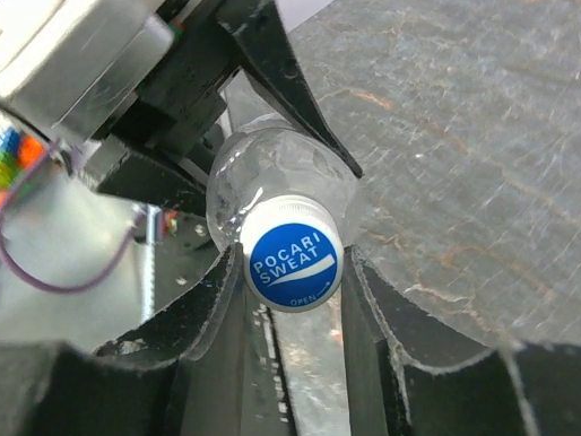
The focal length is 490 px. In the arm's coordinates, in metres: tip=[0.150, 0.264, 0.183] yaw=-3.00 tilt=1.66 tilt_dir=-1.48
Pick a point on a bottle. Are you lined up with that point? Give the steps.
Bottle: at (285, 202)
Where the gripper would land, going straight down: (296, 252)
Offset right in the image ≈ 0.006 m (as if seen from straight overhead; perspective puts the point's pixel left of the landing spot)
Offset up in the image ≈ 0.005 m
Image right, in the arm's axes = (cos(yaw), sin(yaw)) = (cos(-3.00), sin(-3.00)) = (-0.990, -0.141)
Image up, in the arm's axes = (-sin(yaw), cos(yaw)) = (0.141, -0.990)
Move = offset right · image right + offset up · image up = 0.006 · (-0.990, -0.141) + 0.005 · (0.141, -0.990) = (-0.005, -0.006) m
New position = tip + move = (0.150, 0.264) + (-0.005, -0.006) = (0.145, 0.258) m
Distance to move = √((-0.005)² + (-0.006)²) = 0.008 m
Lined up (within 0.02 m)? 0.008 < 0.02, so yes
